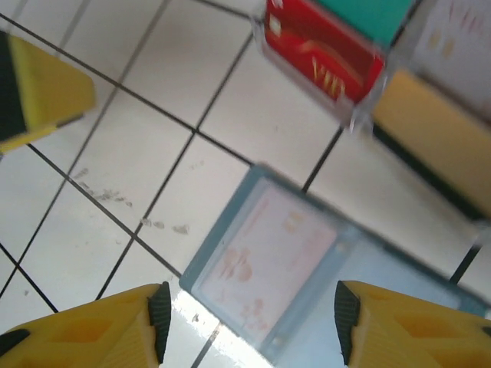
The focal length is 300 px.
Quick one: fingertip distance to the reddish credit card?
=> That's about 142 mm.
